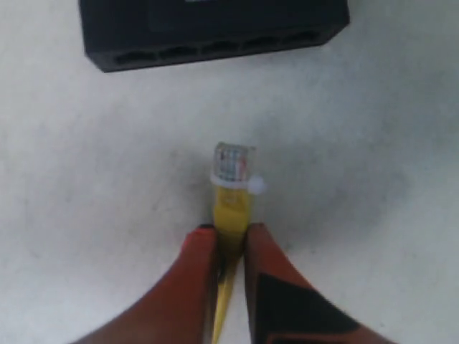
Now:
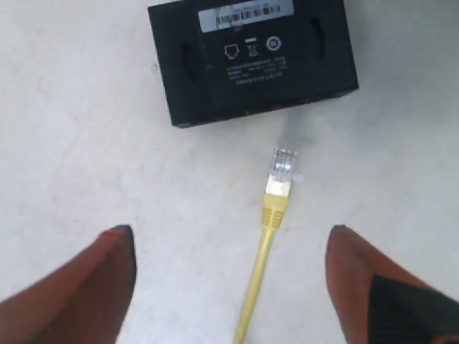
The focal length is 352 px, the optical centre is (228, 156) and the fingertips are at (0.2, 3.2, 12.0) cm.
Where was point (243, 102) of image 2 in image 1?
[193, 28]
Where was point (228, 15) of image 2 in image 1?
out of view
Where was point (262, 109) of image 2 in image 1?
[221, 46]
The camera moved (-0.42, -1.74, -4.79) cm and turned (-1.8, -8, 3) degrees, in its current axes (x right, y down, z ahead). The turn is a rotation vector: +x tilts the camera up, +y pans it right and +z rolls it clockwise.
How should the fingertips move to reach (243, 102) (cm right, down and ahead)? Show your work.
Same point in image 1: (193, 28)
Lens distortion: small
With the camera's turn undone = (193, 28) rotated by (1.8, 8, -3) degrees = (235, 17)
Disparity in y = 17 - 102 = -85 px
Pixels from centre = 17 - 156 = -139 px
Depth = (focal length * move down - pixels from centre * move ahead) / disparity = (352 * (-1.74) - (-139) * (-4.79)) / (-85) = (-612.48 - 665.81) / (-85) = -1278.29 / (-85) = 15.0 cm
Right of the camera = (x - centre x) * depth / focal length = (243 - 228) * 15.0 / 352 = 0.6 cm
Down from the camera = (y - centre y) * depth / focal length = (102 - 156) * 15.0 / 352 = -2.3 cm
Offset = (right, down, depth) - fingertips = (0.6, -2.3, 15.0) - (0.2, 3.2, 12.0) = (0.4, -5.5, 3.0) cm
Would closing now pinch that exact spot? no
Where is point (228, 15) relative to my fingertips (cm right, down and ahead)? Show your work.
Same point in image 1: out of view, so can't triangulate
Depth ~ 15.0 cm
Right of the camera = (x - centre x) * depth / focal length = (228 - 228) * 15.0 / 352 = 0.0 cm
Down from the camera = (y - centre y) * depth / focal length = (15 - 156) * 15.0 / 352 = -6.0 cm
Offset = (right, down, depth) - fingertips = (0.0, -6.0, 15.0) - (0.2, 3.2, 12.0) = (-0.2, -9.2, 3.0) cm
Would closing now pinch that exact spot? no
